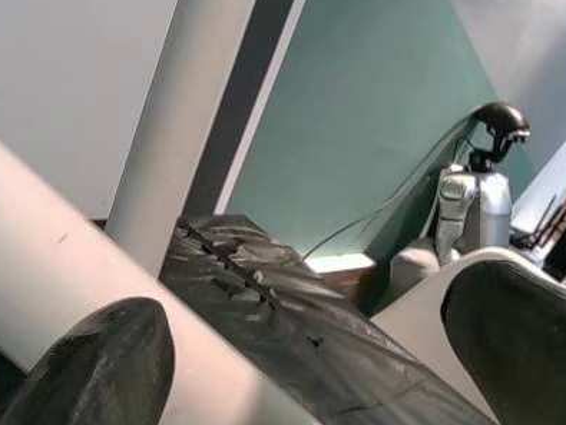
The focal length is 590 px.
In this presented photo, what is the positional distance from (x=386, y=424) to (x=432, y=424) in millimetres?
64

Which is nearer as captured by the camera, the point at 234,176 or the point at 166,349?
the point at 166,349

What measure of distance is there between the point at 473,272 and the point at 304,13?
0.92 m

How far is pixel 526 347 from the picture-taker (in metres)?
0.08

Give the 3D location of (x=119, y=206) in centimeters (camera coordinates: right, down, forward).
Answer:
(-9.6, -0.3, 34.2)

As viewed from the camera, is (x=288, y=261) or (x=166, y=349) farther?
(x=288, y=261)

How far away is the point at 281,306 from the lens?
0.71 meters

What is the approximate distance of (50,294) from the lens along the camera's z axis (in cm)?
11.6

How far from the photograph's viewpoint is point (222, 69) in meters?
0.32

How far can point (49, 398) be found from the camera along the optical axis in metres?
0.07

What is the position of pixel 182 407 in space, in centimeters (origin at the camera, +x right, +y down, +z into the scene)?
(-1.9, 3.7, 10.9)

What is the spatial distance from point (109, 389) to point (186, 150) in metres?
0.27

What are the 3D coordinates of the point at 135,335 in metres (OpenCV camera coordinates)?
(-0.021, 0.018, 0.082)

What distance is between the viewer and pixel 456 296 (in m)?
0.10

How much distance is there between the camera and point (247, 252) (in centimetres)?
82.2

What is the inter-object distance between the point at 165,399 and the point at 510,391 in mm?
53

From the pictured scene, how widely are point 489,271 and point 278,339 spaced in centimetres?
55.2

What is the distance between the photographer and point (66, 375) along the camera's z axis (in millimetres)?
69

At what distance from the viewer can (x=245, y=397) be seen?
0.370ft

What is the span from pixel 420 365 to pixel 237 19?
1.727 ft
